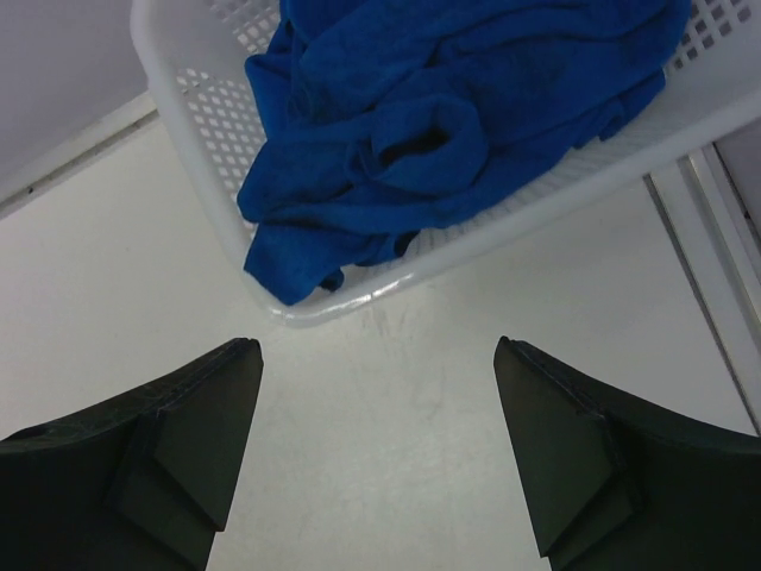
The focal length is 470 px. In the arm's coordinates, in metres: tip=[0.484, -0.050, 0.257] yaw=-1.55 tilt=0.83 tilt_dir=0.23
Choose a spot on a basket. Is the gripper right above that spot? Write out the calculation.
Basket: pixel (194, 44)
Where the gripper would land: (438, 287)
Offset right in the picture ≈ -0.175 m
Offset up in the picture ≈ 0.182 m
Picture right, in the arm's axes = (cos(yaw), sin(yaw)) = (cos(-1.55), sin(-1.55)) = (0.021, -1.000)
Picture up, in the arm's axes = (-sin(yaw), cos(yaw)) = (1.000, 0.021)
Move = offset right · picture right + offset up · picture up = -0.175 · (0.021, -1.000) + 0.182 · (1.000, 0.021) = (0.178, 0.179) m
Target = tip + move = (0.484, -0.050) + (0.178, 0.179) = (0.662, 0.129) m
Length of the move = √(0.178² + 0.179²) = 0.252 m
Lined up (within 0.02 m)? 0.252 ≥ 0.02, so no
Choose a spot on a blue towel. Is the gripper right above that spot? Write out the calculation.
Blue towel: pixel (410, 112)
Where the gripper would land: (438, 287)
Offset right in the picture ≈ -0.009 m
Offset up in the picture ≈ 0.113 m
Picture right, in the arm's axes = (cos(yaw), sin(yaw)) = (cos(-1.55), sin(-1.55)) = (0.021, -1.000)
Picture up, in the arm's axes = (-sin(yaw), cos(yaw)) = (1.000, 0.021)
Move = offset right · picture right + offset up · picture up = -0.009 · (0.021, -1.000) + 0.113 · (1.000, 0.021) = (0.113, 0.011) m
Target = tip + move = (0.484, -0.050) + (0.113, 0.011) = (0.597, -0.039) m
Length of the move = √(0.113² + 0.011²) = 0.114 m
Lined up (within 0.02 m)? 0.114 ≥ 0.02, so no
